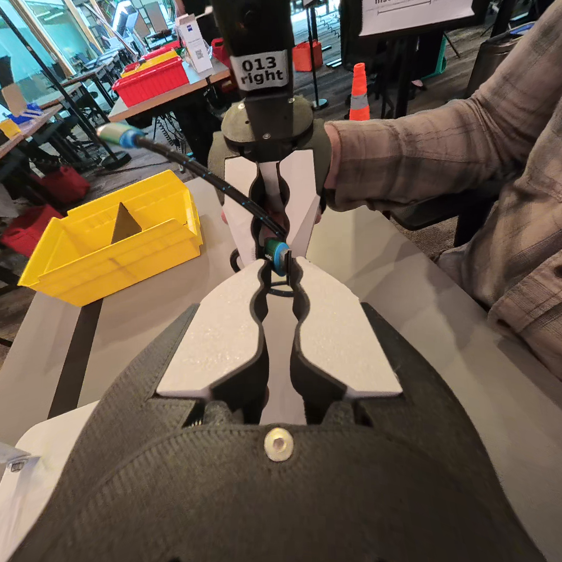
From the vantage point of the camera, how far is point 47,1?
174.55 inches

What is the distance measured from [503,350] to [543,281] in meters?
0.092

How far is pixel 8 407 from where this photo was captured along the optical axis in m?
0.378

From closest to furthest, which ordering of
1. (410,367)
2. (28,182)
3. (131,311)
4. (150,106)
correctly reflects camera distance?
(410,367) < (131,311) < (150,106) < (28,182)

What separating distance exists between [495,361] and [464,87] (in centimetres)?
306.4

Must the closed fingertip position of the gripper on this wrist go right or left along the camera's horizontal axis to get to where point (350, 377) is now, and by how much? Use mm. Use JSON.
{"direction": "right", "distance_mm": 19}

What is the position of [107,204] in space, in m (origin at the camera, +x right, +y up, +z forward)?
(-0.392, 0.173, 0.533)

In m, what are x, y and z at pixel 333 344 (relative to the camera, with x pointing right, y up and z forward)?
(0.017, -0.021, 0.076)

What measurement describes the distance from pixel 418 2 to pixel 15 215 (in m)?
3.828

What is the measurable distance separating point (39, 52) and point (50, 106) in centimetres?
312.4

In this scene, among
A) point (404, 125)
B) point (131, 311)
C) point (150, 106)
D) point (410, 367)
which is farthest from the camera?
point (150, 106)

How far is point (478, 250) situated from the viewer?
0.325m

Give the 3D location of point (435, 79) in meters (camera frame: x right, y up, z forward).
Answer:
(1.592, 2.074, 2.426)

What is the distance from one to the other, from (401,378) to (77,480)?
0.078 m

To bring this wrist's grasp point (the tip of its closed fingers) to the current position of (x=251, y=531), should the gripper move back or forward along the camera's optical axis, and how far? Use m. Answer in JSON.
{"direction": "back", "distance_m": 0.104}

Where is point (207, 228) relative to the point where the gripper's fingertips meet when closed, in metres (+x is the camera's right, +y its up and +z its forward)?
(-0.167, 0.109, 0.396)

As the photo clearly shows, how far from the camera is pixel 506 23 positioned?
69.46 inches

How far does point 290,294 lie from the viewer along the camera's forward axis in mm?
352

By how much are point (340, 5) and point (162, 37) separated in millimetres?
3475

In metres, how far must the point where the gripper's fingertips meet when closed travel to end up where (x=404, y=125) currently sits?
0.268

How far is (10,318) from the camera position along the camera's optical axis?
1745 mm

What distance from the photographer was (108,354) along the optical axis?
15.47 inches

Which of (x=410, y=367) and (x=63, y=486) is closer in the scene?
(x=63, y=486)

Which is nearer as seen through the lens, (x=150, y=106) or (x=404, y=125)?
(x=404, y=125)

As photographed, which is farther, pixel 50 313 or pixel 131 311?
pixel 50 313

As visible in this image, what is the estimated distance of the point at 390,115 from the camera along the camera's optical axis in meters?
2.179

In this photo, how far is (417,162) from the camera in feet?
0.945
